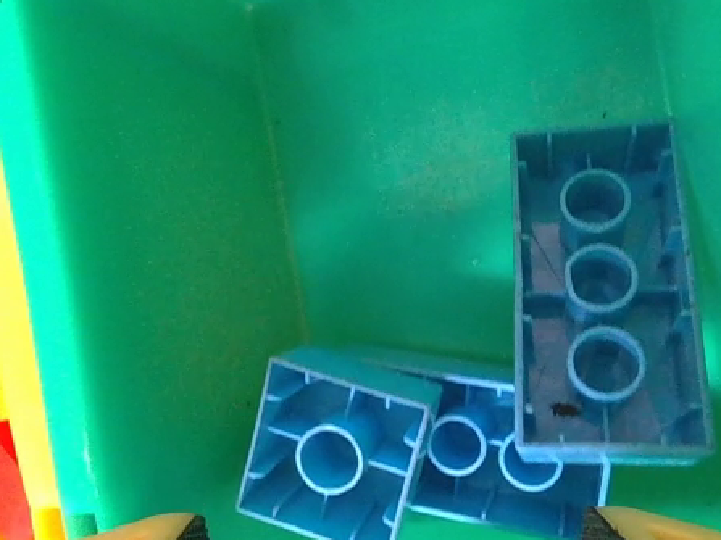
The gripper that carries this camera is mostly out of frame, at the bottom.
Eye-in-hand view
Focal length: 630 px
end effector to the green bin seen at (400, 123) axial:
0.094 m
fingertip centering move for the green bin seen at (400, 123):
Right: 0.003 m, up: 0.045 m
